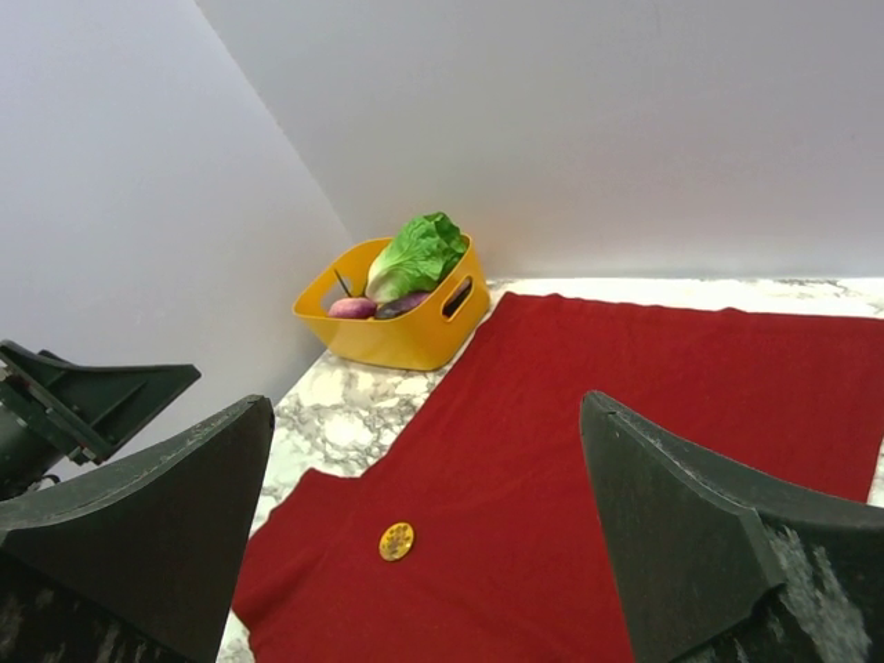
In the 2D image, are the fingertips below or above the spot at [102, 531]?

above

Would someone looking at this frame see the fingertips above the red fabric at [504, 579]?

yes

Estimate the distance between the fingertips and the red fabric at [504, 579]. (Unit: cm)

42.1 cm

